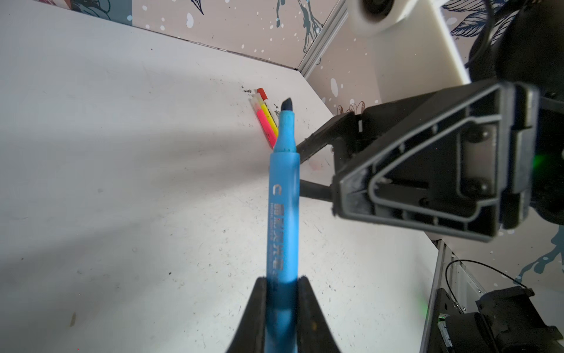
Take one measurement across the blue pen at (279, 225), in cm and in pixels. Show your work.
Real size: about 1.4 cm
Edge pixels: (268, 225), (298, 226)
Apparent size = sqrt((298 - 268)^2 + (226 - 225)^2) = 30 px
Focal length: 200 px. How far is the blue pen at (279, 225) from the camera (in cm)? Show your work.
Distance = focal length * real size / apparent size = 200 * 1.4 / 30 = 9.3 cm
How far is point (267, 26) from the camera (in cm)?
58.8
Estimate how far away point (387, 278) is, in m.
0.371
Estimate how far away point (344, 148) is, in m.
0.144
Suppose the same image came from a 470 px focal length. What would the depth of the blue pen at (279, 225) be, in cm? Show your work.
Distance = focal length * real size / apparent size = 470 * 1.4 / 30 = 21.9 cm
